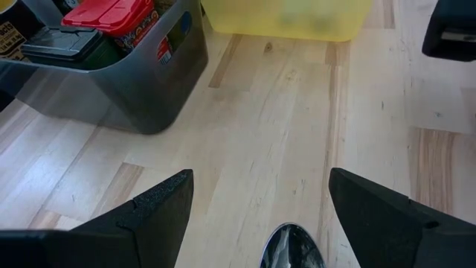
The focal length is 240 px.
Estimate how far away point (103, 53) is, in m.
0.17
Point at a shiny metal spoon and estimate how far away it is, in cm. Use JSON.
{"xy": [291, 250], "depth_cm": 12.9}
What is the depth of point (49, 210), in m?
0.19
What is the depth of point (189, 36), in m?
0.22
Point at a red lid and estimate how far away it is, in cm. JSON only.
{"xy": [114, 16], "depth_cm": 17.4}
